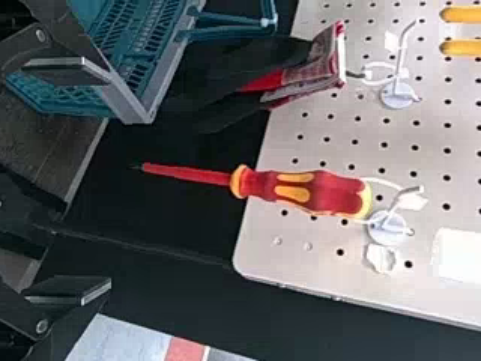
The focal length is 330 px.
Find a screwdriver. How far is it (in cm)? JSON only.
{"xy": [310, 193], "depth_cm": 22.6}
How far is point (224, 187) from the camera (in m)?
0.386
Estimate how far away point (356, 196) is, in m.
0.218
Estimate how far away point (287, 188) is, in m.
0.233
